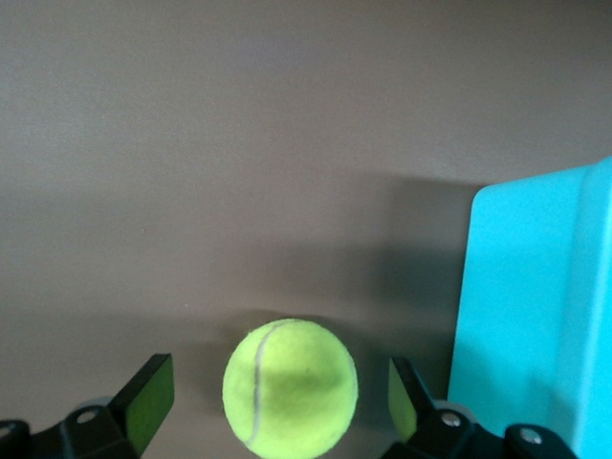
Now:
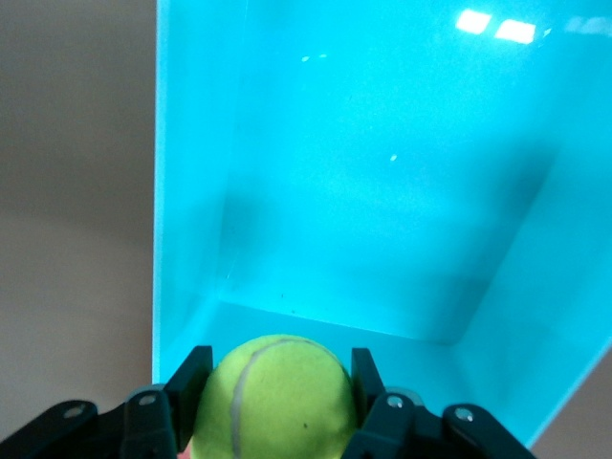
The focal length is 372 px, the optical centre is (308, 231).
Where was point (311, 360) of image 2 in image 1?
moved
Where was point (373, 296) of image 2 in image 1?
out of view
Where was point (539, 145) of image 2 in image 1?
out of view
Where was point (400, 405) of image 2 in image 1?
on the gripper
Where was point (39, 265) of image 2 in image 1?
out of view
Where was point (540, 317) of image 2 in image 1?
out of view
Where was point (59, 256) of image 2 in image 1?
out of view
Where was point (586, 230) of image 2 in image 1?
out of view
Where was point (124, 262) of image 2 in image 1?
out of view
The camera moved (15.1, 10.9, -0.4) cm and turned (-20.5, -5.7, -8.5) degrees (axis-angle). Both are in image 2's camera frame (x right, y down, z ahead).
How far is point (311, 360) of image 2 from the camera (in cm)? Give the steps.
In image 1: it moved, so can't triangulate
Depth by eye ≈ 13.9 cm
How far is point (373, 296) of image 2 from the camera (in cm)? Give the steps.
In image 1: out of view, so can't triangulate
Depth by eye ≈ 31.6 cm
